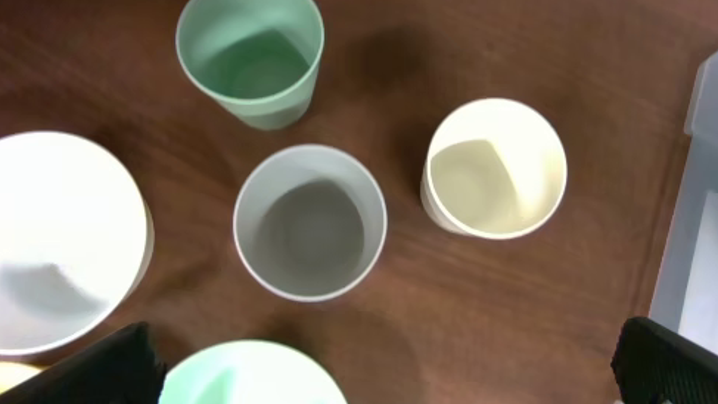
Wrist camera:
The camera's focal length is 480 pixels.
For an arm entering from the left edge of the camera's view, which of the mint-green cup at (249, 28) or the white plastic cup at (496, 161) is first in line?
the mint-green cup
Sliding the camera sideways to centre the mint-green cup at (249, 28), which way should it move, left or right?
left
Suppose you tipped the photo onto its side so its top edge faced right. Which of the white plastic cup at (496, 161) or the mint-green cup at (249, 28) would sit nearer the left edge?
the white plastic cup
